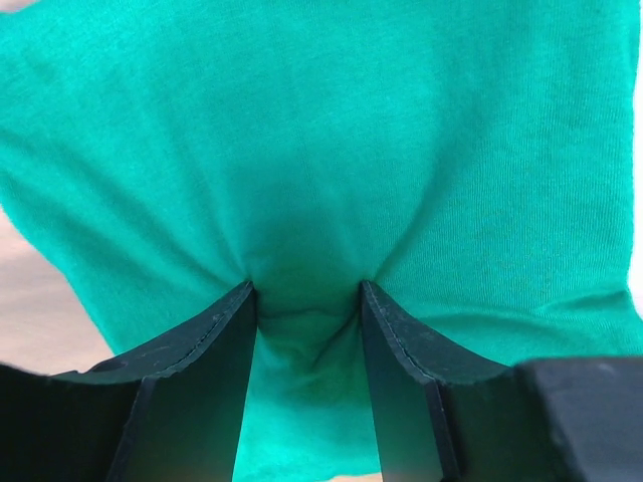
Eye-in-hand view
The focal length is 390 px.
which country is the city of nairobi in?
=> nairobi is in kenya.
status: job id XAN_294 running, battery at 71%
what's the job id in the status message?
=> the job id is XAN_294.
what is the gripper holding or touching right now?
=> a pinch of green fabric
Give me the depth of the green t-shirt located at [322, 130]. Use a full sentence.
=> The green t-shirt located at [322, 130] appears at a camera distance of 5.6 in.
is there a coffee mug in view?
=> no, there isn't
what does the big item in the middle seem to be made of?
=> it looks like soft knitted fabric.
